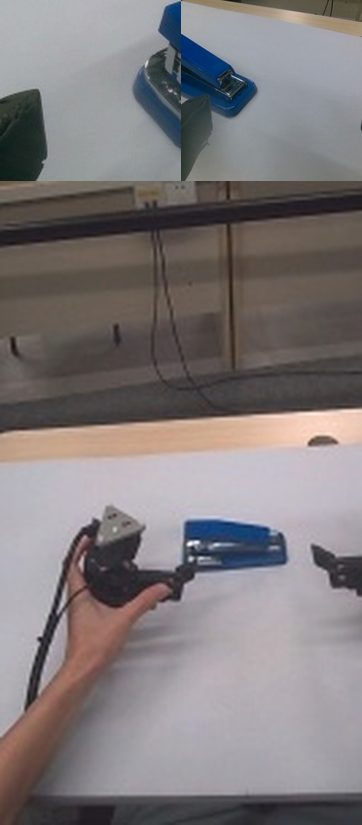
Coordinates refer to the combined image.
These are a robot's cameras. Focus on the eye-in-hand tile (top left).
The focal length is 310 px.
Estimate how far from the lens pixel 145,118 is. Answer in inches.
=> Depth: 6 in.
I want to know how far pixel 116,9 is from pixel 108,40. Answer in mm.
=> About 33 mm apart.
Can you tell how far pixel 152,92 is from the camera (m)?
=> That's 0.15 m.
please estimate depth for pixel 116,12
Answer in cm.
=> About 21 cm from the camera.
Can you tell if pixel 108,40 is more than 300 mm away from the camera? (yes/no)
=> No
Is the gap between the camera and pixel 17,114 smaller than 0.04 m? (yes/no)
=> No
